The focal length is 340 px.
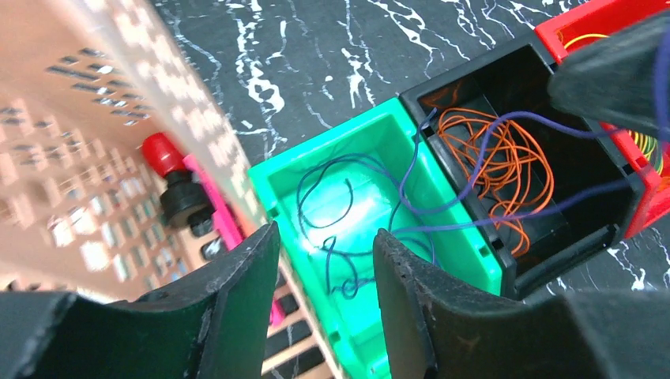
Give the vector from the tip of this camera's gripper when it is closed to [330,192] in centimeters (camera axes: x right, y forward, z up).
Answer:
(0.4, 15.9, 1.8)

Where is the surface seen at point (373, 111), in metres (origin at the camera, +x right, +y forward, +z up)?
(0.032, 0.244, 0.058)

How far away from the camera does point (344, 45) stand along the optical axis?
34.1 cm

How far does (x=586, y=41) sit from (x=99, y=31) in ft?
1.149

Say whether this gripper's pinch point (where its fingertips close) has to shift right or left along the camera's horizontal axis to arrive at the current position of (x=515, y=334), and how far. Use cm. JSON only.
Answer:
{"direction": "right", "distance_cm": 2.6}

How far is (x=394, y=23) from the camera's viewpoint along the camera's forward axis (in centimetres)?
34.6

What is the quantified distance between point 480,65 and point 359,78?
11.8 centimetres

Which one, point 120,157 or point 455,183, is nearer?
point 455,183

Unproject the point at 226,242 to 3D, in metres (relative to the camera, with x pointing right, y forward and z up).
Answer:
(-0.084, 0.279, -0.041)

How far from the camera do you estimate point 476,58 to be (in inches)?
9.94

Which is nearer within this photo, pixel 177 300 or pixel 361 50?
pixel 177 300

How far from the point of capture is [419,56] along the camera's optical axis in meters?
0.339

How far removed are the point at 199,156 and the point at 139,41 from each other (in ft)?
0.151

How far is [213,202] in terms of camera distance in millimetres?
281

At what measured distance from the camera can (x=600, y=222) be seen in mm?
274

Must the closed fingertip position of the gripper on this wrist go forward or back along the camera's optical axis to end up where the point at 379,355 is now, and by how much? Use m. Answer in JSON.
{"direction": "forward", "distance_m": 0.099}

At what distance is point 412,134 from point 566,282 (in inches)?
7.96

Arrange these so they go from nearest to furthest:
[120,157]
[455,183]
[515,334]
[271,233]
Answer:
[515,334] < [271,233] < [455,183] < [120,157]

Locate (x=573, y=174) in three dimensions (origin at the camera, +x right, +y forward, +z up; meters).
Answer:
(0.200, 0.277, 0.015)

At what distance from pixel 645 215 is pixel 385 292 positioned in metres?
0.264

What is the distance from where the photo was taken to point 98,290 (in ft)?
0.530

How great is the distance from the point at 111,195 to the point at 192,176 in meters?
0.073

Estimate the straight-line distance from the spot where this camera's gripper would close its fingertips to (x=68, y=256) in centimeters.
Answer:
11.7

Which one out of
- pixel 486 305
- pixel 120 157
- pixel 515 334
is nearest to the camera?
pixel 515 334

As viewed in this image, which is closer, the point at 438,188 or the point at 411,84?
the point at 438,188

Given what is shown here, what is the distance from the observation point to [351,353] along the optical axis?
213 millimetres

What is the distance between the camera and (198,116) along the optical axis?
0.568ft
